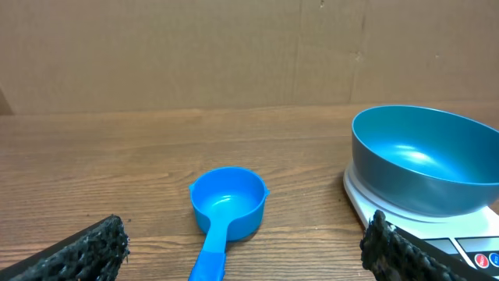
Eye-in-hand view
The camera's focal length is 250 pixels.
> Mirror this picture across its vertical midline: is the scale at (463, 234) now right or left of centre? Return JSON.
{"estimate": "left"}
> Where would you grab the scale at (463, 234), its right or left side, to pull it out toward the nearest side edge of the image? Return JSON.
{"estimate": "right"}
